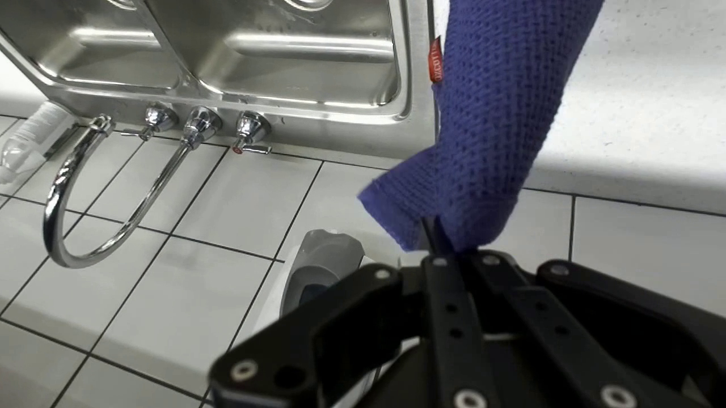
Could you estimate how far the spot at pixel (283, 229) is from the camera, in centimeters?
67.8

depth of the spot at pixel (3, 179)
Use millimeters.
856

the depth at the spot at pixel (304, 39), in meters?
0.596

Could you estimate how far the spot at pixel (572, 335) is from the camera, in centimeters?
8.9

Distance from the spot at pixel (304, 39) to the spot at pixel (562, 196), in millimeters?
435

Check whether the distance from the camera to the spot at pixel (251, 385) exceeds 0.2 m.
nope

